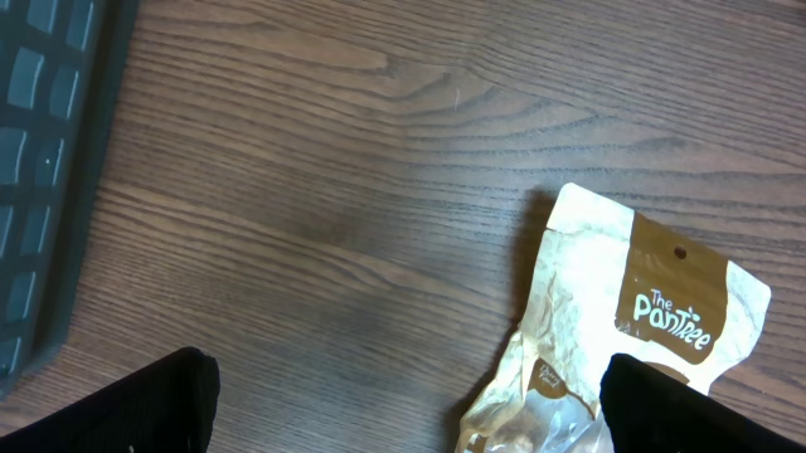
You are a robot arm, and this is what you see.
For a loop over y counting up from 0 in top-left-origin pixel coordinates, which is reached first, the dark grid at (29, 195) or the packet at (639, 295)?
The dark grid
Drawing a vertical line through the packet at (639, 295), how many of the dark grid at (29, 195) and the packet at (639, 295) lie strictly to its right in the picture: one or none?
None
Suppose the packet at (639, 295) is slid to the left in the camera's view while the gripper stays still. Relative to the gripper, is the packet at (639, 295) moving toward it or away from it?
Toward it
